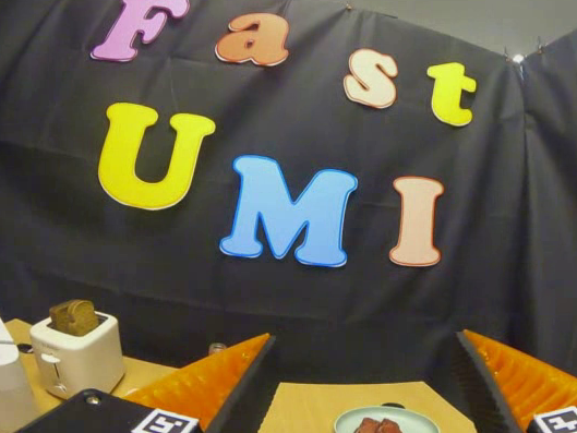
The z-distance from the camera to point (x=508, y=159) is 97.2 centimetres.
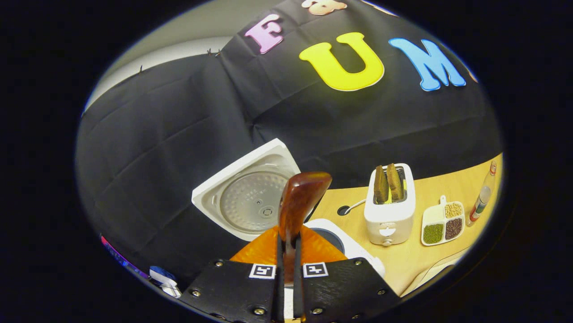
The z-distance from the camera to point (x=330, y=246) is 9.2 centimetres.
